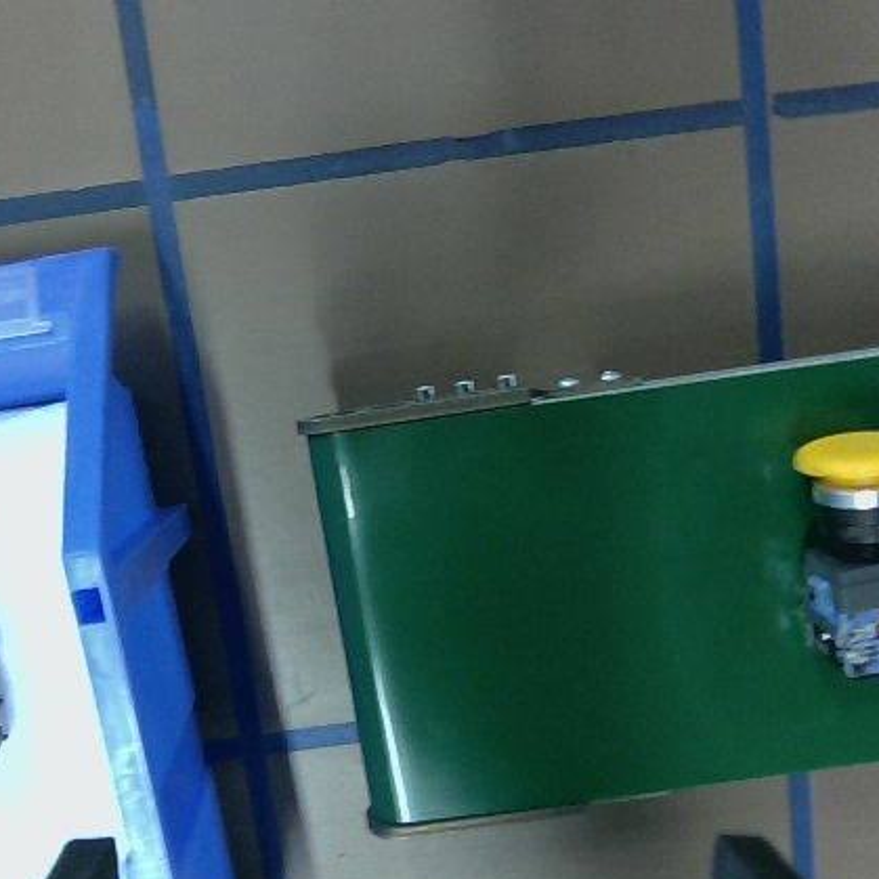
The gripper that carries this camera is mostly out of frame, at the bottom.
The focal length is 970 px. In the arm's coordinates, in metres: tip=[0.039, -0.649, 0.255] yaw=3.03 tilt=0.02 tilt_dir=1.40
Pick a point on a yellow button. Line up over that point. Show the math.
Yellow button: at (863, 460)
Spot straight below the gripper: (388, 598)
Error right in the picture ≈ 0.159 m
Error up in the picture ≈ 0.049 m
Picture right, in the arm's axes = (cos(yaw), sin(yaw)) = (cos(3.03), sin(3.03)) = (-0.994, 0.111)
Picture up, in the arm's axes = (-sin(yaw), cos(yaw)) = (-0.111, -0.994)
Move = error right × picture right + error up × picture up = 0.159 × (-0.994, 0.111) + 0.049 × (-0.111, -0.994) = (-0.163, -0.031) m
New position = tip + move = (0.039, -0.649) + (-0.163, -0.031) = (-0.124, -0.680) m
Length of the move = √((-0.163)² + (-0.031)²) = 0.166 m
Lined up already (within 0.02 m)? 0.166 ≥ 0.02, so no
